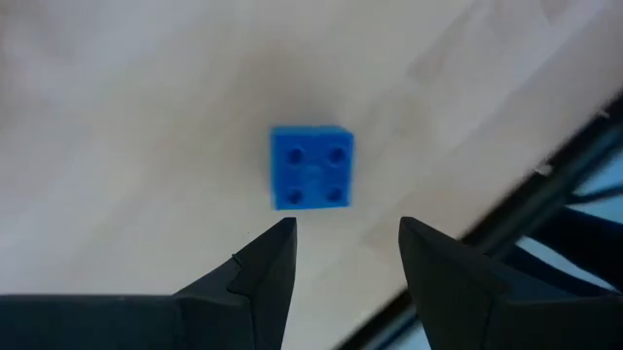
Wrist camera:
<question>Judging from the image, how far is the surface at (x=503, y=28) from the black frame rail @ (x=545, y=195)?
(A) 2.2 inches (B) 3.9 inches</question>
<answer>B</answer>
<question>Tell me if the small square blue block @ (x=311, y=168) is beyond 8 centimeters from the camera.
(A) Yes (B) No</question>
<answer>A</answer>
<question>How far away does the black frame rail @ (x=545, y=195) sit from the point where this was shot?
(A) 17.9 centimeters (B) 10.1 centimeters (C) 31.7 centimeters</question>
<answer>A</answer>
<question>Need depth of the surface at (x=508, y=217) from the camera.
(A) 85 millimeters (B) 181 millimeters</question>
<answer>B</answer>
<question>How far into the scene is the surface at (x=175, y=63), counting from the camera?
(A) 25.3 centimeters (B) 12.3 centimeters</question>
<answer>B</answer>
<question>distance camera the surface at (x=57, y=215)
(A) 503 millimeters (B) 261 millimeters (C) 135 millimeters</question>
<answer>C</answer>
